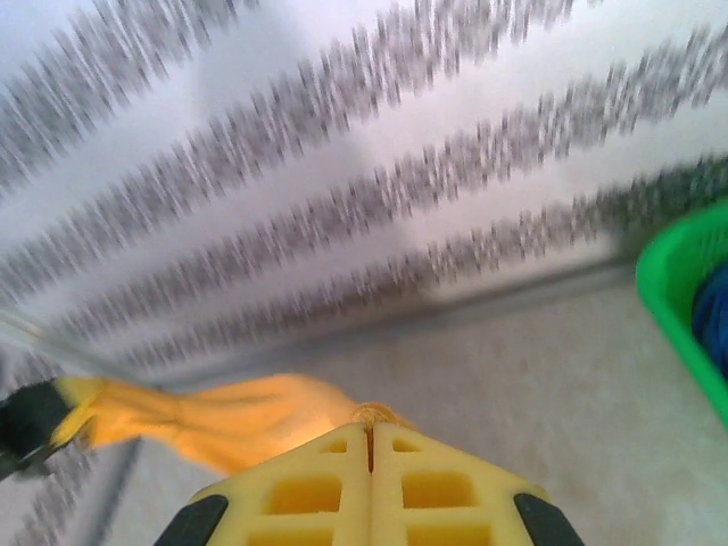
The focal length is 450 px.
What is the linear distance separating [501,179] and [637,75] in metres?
0.149

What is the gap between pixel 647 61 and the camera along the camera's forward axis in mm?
373

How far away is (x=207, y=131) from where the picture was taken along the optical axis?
1.534 feet

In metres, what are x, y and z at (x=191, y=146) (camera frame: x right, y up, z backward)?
(-0.188, 0.143, -0.485)

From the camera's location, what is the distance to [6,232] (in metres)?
0.620

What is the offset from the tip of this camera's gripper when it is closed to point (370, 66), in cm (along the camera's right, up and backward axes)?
(0.5, 22.5, -30.7)

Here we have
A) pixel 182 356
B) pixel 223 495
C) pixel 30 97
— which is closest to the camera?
pixel 223 495

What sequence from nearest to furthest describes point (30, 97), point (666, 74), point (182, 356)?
point (666, 74) < point (30, 97) < point (182, 356)

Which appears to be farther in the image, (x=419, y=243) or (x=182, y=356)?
(x=182, y=356)

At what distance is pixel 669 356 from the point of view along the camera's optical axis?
447 millimetres

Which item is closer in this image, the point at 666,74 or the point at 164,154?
the point at 666,74

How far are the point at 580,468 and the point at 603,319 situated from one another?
0.551 feet

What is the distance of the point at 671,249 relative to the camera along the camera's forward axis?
413 mm

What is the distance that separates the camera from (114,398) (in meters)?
0.453

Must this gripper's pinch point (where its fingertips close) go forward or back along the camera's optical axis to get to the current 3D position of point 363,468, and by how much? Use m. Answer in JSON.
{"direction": "back", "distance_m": 0.022}

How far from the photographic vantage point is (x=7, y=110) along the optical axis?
468mm

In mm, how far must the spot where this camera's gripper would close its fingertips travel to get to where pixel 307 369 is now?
648

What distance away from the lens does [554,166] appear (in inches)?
18.18

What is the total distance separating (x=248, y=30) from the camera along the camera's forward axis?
38.4 cm

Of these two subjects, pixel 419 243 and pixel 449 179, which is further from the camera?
pixel 419 243

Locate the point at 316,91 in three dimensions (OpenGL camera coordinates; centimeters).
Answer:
(-4.5, 17.7, -42.3)

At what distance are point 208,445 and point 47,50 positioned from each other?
40.4 cm

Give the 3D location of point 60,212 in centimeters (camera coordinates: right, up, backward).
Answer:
(-39.8, 8.6, -58.0)

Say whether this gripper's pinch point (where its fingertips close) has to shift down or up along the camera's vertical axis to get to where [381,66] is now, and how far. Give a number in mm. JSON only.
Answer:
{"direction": "up", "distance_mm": 225}

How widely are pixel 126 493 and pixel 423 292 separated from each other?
2.115ft

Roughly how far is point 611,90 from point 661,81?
0.040 meters

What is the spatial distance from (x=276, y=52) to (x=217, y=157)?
0.474 feet
